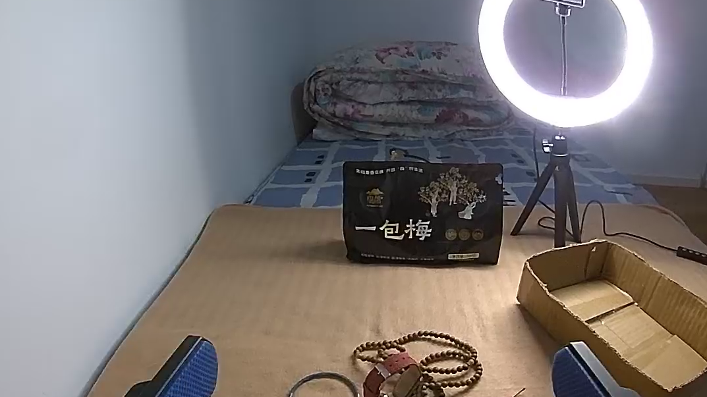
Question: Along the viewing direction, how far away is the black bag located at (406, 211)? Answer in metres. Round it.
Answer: roughly 0.59 metres

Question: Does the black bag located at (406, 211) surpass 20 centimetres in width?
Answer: no

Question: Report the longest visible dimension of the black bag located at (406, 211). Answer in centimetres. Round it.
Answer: roughly 23 centimetres

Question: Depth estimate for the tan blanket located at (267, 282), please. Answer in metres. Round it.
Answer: roughly 0.56 metres

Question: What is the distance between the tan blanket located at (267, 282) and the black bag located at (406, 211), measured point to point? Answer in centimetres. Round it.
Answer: roughly 23 centimetres

